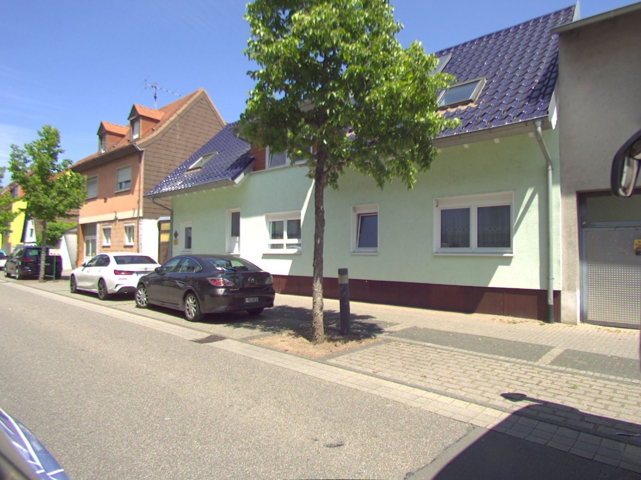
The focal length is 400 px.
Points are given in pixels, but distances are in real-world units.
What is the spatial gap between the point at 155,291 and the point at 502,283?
8.22m

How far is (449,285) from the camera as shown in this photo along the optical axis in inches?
387

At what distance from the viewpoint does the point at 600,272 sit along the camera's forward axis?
8.00m

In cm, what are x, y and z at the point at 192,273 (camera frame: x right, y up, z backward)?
(-306, -77, -979)

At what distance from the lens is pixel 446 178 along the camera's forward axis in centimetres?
998

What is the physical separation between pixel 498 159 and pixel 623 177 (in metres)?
2.46

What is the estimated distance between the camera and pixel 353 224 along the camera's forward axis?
39.5 feet

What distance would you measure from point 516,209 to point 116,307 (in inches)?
416

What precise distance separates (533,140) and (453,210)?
2.45 meters

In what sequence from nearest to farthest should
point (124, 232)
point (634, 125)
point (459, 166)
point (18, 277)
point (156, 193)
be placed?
point (634, 125) → point (459, 166) → point (156, 193) → point (18, 277) → point (124, 232)

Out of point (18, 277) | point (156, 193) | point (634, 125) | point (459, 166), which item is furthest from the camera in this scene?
point (18, 277)

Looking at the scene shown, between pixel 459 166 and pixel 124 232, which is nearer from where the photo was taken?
pixel 459 166

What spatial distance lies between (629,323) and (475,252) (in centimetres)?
330

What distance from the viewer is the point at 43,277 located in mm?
19847

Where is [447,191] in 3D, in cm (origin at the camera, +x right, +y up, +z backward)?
(321, 120, -994)

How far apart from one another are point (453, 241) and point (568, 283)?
9.28 feet

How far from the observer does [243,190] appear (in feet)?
51.6

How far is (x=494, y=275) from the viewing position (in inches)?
357

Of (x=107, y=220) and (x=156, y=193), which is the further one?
(x=107, y=220)

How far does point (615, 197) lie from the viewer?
792 centimetres

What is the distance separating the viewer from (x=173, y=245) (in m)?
19.3

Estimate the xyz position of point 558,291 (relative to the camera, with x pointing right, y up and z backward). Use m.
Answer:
(5.01, -1.06, -8.17)

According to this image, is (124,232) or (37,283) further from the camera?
(124,232)
